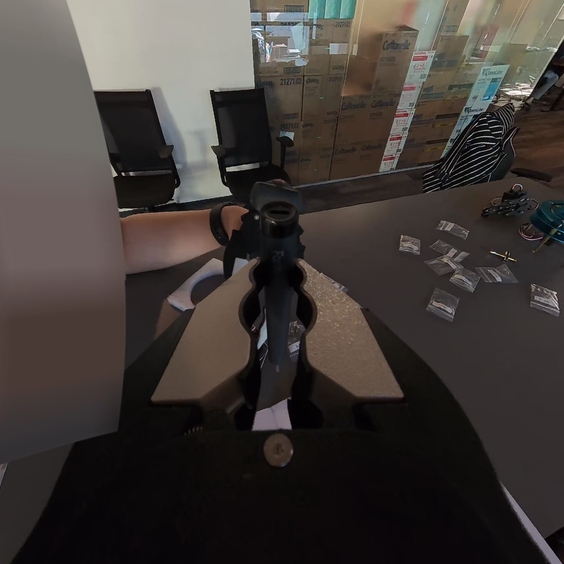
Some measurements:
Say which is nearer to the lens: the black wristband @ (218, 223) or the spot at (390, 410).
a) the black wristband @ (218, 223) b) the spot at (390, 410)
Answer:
b
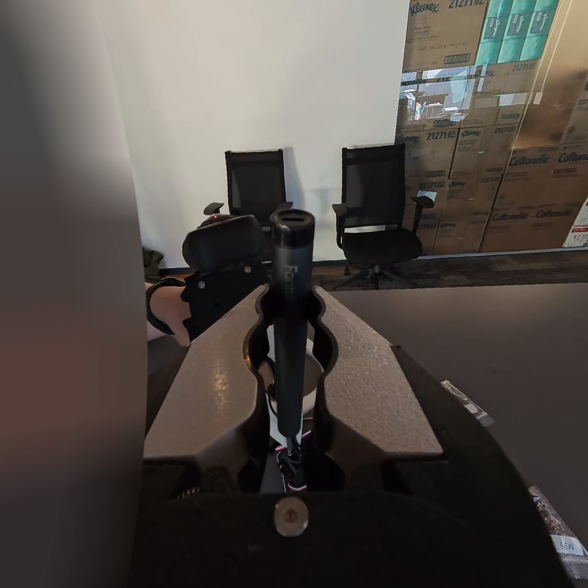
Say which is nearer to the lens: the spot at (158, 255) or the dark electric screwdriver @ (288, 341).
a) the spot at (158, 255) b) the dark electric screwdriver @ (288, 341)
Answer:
b
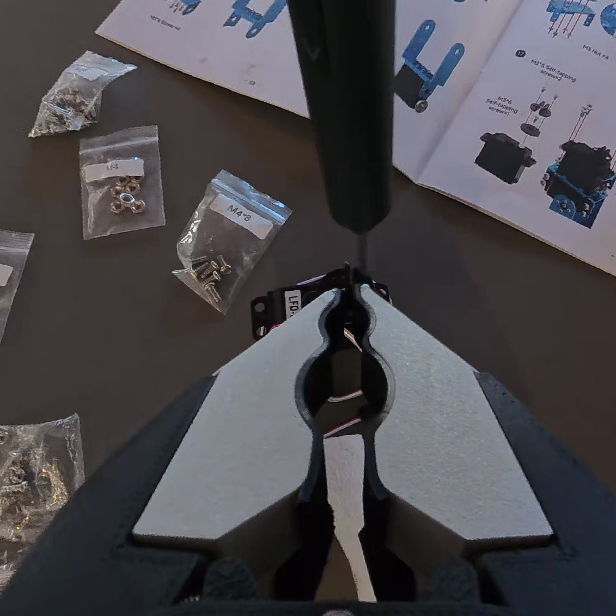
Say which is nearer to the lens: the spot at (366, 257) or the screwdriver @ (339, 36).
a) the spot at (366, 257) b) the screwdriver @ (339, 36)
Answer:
b
